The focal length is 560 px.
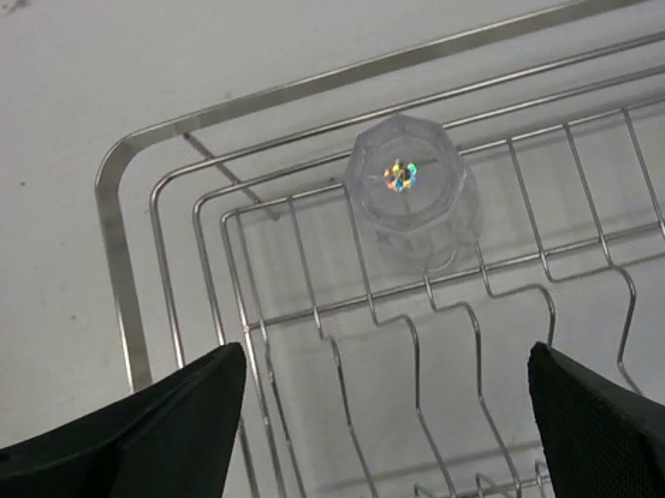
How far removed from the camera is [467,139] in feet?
1.022

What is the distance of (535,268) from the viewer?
0.971 feet

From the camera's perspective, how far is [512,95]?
0.310 m

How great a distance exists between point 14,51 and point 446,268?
0.308 meters

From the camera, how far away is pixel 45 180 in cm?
36.6

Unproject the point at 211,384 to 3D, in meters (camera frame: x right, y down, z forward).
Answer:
(-0.025, 0.028, 0.119)

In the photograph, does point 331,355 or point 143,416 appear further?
point 331,355

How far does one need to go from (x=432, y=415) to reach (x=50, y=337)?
236 millimetres

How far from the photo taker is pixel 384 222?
0.742ft

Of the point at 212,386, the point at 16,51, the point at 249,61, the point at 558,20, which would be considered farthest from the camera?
the point at 16,51

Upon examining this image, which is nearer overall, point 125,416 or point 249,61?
point 125,416

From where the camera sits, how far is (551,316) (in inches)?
11.47

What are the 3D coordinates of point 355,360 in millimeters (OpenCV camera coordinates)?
(13, 63, 312)

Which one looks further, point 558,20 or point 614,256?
point 614,256

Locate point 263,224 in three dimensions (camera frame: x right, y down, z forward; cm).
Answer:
(-3.9, -1.4, 33.3)

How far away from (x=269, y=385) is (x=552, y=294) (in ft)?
0.548

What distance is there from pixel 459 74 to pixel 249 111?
0.144m

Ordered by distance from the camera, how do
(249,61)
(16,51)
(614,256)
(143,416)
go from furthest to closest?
1. (16,51)
2. (249,61)
3. (614,256)
4. (143,416)

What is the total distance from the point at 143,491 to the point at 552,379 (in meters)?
0.084

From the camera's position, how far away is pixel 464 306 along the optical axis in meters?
0.302

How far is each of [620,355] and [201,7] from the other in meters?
0.320

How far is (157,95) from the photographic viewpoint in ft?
1.168

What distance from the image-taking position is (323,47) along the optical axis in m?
0.337
